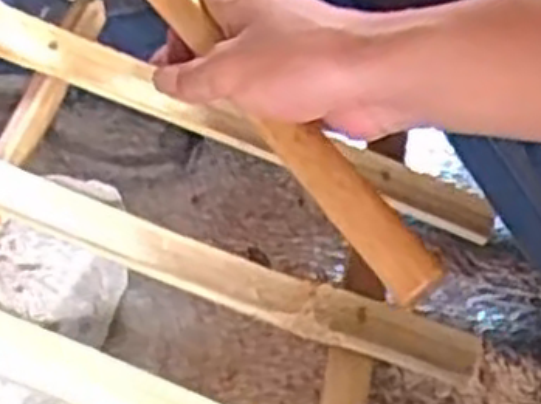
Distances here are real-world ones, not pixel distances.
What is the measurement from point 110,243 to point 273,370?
0.394ft

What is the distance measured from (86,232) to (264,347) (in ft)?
0.41

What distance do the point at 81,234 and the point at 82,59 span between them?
0.10 metres

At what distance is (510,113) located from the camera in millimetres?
459

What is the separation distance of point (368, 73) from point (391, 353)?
139mm

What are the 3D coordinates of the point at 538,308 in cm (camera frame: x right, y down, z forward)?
(14.3, 5.7, 59.6)

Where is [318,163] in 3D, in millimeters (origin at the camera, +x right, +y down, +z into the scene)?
(21, -17, 491)

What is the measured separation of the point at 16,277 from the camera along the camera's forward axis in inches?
20.32

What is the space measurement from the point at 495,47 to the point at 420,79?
3.2 centimetres

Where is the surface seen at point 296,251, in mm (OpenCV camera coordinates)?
(14, 28, 616)

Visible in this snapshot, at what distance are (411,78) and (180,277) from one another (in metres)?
0.15

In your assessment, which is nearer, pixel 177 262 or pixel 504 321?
pixel 177 262

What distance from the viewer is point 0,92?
0.67m

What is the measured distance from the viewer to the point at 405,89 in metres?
0.46

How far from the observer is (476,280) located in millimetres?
603

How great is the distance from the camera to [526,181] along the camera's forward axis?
50.2 centimetres

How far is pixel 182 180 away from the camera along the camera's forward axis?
638mm

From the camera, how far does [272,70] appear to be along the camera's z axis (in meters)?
0.47

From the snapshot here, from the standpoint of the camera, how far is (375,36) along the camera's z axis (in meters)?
0.46
